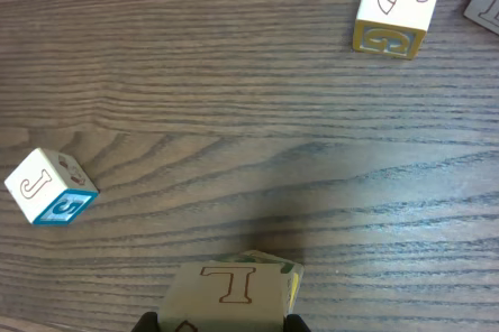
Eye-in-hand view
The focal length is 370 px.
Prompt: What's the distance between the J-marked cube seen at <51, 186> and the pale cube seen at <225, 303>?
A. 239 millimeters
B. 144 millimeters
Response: B.

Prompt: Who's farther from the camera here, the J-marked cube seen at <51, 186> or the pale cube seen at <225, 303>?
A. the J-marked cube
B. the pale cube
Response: A.

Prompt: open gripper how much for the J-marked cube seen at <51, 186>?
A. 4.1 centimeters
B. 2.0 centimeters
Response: A.

